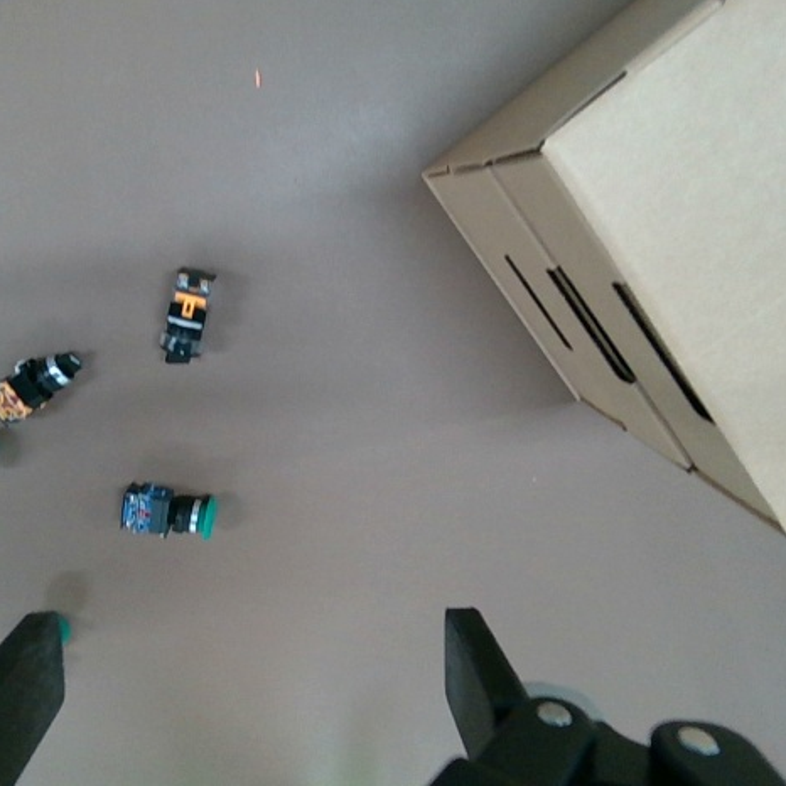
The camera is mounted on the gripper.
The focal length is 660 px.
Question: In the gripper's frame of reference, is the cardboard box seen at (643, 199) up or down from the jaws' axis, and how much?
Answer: 12.5 centimetres up.

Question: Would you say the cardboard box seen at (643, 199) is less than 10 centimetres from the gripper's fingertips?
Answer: No.

